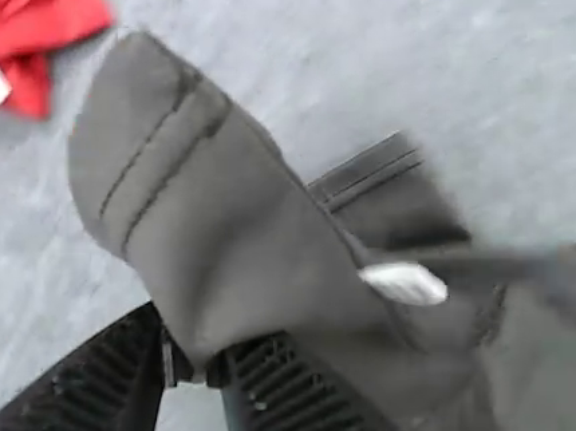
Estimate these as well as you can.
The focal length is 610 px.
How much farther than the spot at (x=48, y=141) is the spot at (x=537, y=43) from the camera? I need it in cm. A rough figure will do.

~7 centimetres

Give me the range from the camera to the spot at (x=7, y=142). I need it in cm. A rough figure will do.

~27 centimetres

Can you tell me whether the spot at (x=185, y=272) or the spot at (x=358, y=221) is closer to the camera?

The spot at (x=185, y=272)

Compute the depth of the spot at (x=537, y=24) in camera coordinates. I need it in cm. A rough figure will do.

~34 centimetres

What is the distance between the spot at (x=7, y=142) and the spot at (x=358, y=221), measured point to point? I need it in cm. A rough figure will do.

~17 centimetres

